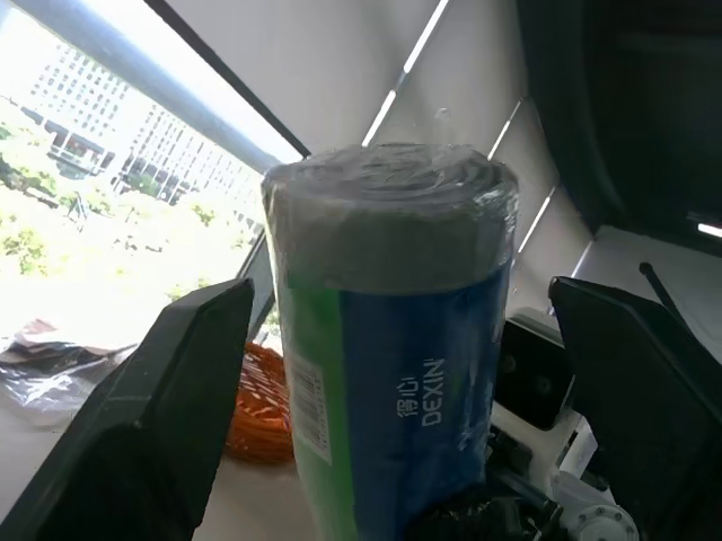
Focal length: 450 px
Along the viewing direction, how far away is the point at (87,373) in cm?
54.1
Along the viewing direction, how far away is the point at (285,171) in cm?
9.8
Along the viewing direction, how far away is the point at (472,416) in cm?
9.8
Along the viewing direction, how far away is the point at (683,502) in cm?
6.4
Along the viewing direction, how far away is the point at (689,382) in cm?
6.2
